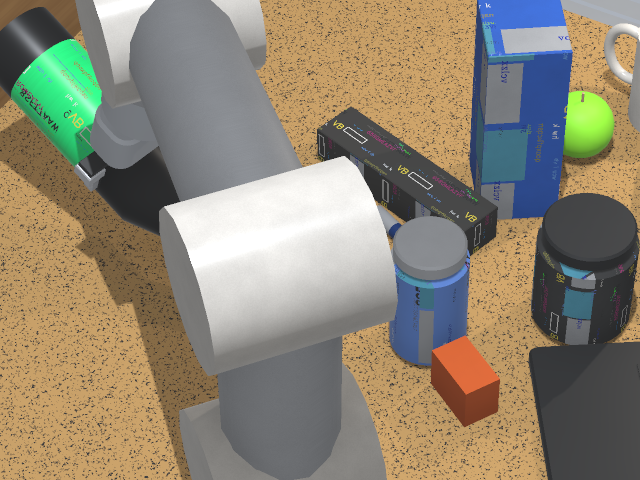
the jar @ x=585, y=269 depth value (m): 1.51
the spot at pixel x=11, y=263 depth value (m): 1.66
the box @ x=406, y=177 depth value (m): 1.67
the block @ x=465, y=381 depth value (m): 1.50
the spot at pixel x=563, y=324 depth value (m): 1.56
